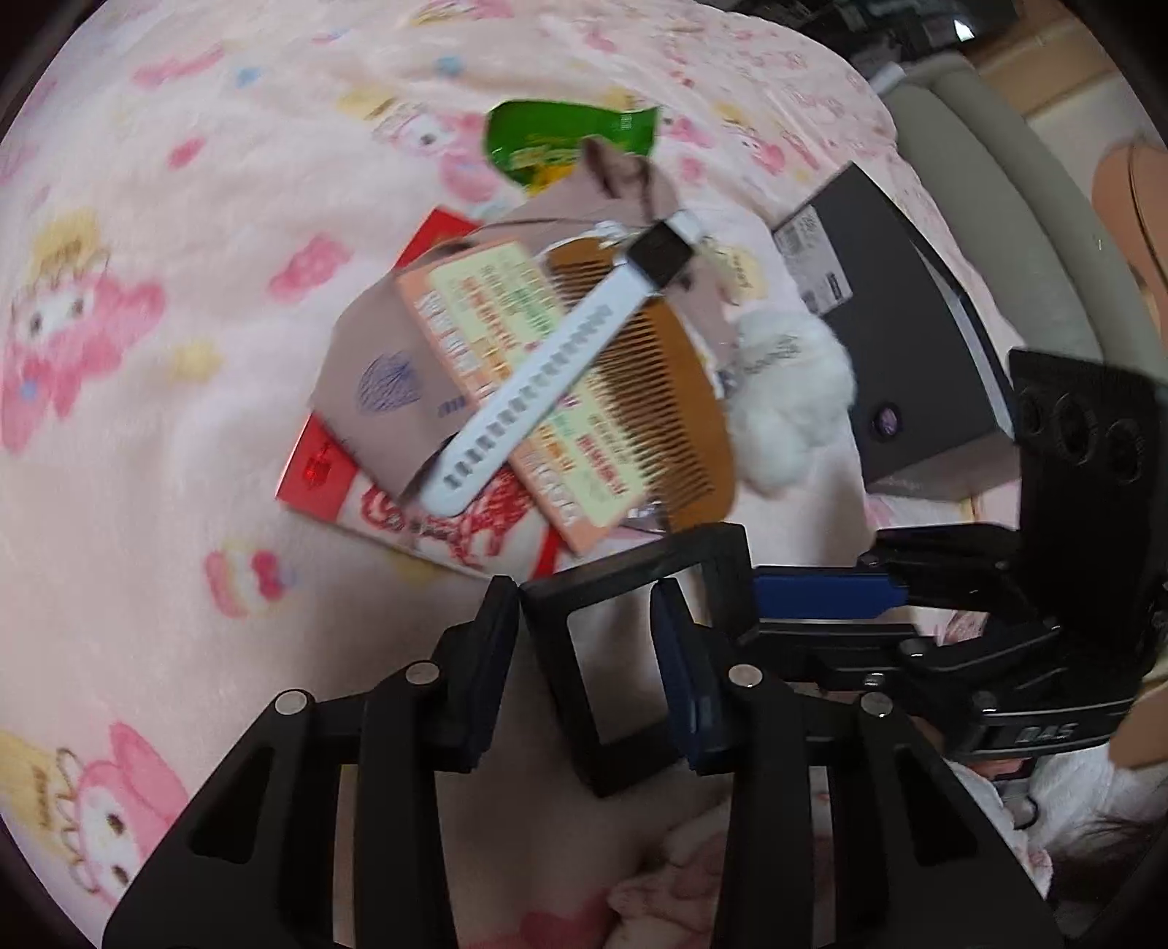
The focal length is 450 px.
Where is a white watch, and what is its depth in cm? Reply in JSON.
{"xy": [577, 343], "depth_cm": 13.1}
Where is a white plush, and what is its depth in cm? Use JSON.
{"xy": [789, 394], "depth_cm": 15.1}
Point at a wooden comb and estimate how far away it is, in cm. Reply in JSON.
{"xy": [658, 409], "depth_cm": 14.6}
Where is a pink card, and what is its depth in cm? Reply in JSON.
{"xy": [512, 365], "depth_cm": 12.2}
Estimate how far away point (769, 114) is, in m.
0.397
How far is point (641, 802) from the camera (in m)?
0.122
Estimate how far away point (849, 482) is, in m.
0.223
